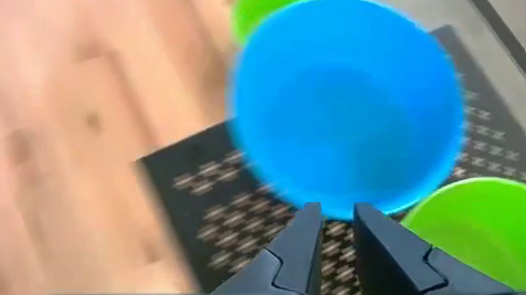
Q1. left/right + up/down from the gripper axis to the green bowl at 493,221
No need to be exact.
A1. right 9 centimetres, down 5 centimetres

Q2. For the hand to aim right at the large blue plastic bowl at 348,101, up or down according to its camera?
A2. up

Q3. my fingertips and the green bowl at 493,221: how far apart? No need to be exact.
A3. around 13 centimetres

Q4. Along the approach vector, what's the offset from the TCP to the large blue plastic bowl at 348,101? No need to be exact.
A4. around 11 centimetres

